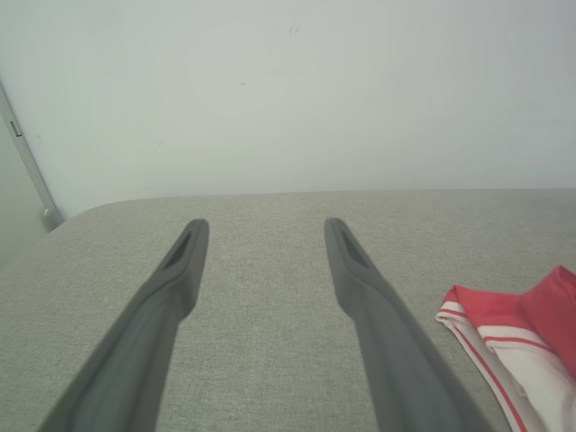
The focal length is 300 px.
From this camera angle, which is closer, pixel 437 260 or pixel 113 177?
pixel 437 260

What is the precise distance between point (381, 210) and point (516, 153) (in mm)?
451

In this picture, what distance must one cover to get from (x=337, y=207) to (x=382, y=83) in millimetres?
318

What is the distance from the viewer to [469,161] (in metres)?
0.656

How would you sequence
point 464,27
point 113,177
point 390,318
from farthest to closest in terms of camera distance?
point 113,177
point 464,27
point 390,318

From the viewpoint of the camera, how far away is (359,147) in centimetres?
65.1

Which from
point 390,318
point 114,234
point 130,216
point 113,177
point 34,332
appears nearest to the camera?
point 390,318

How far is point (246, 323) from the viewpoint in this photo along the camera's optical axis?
257 millimetres

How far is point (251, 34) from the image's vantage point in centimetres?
55.1

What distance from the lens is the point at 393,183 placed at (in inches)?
27.03

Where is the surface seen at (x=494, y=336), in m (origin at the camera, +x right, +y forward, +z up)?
(0.148, 0.211, -0.086)

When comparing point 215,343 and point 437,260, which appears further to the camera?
point 437,260

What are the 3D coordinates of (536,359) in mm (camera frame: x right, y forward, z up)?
(163, 191, -94)

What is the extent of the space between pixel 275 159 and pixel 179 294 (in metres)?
0.612

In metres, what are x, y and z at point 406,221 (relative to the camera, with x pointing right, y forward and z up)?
(0.156, 0.388, -0.006)

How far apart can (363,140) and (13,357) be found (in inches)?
25.21

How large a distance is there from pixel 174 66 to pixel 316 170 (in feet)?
1.227

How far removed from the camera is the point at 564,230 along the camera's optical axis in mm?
353

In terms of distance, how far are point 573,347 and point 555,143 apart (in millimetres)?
656

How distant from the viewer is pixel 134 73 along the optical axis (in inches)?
23.43

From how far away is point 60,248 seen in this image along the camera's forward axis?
0.385 meters

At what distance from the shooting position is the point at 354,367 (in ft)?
0.725
